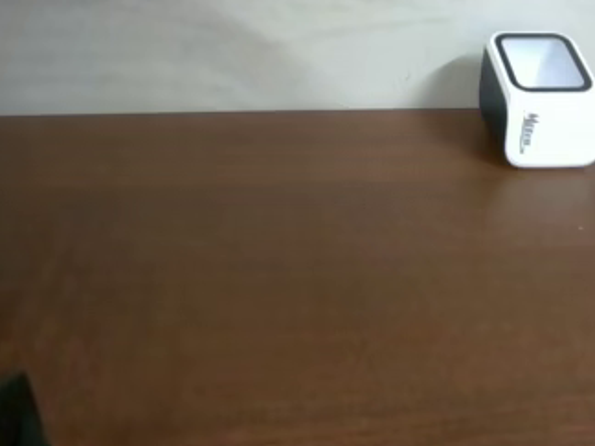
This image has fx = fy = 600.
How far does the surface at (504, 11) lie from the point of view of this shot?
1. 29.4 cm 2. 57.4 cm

2.

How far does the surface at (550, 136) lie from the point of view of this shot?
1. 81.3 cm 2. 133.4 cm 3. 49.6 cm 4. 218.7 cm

3.

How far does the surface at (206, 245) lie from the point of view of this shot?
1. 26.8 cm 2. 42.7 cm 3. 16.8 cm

2.

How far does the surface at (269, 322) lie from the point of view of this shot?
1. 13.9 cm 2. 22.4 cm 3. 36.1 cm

3.

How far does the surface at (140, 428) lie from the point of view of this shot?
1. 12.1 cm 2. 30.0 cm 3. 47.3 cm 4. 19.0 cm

2.

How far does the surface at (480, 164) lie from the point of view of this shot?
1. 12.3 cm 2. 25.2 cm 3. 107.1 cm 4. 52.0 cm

4.

